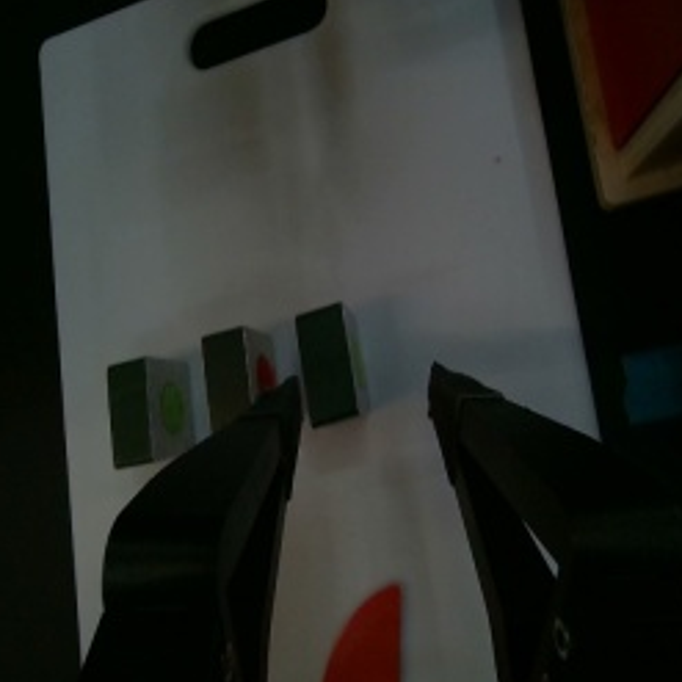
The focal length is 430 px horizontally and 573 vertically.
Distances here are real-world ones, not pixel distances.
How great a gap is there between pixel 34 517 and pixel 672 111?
0.335 m

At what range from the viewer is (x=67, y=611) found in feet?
0.769

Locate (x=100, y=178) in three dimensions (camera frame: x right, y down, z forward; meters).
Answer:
(-0.144, -0.073, 0.258)

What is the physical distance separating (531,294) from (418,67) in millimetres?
107

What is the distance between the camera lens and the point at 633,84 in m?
0.168

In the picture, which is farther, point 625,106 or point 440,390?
point 625,106

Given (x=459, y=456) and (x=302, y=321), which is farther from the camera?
(x=302, y=321)

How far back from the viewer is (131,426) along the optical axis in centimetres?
20.3

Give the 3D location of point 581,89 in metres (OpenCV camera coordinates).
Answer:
(0.115, -0.090, 0.204)

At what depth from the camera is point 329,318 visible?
190mm

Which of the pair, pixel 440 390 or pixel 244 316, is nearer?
pixel 440 390

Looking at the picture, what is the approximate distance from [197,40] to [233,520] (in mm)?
247

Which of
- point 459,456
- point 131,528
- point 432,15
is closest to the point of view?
point 131,528

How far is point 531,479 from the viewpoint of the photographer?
0.268 ft

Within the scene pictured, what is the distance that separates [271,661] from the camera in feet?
0.695

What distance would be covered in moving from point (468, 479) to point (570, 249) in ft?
0.426

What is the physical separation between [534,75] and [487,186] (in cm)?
4.9

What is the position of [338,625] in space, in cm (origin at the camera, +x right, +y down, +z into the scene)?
(-0.1, 10.3, 20.8)

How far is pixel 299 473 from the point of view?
21.9 centimetres

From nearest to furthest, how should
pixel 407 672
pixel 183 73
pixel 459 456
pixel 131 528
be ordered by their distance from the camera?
pixel 131 528 < pixel 459 456 < pixel 407 672 < pixel 183 73

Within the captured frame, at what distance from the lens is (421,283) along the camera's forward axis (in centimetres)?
21.7

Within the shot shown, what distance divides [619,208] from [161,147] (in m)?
0.246

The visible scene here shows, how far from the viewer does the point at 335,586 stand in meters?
0.210
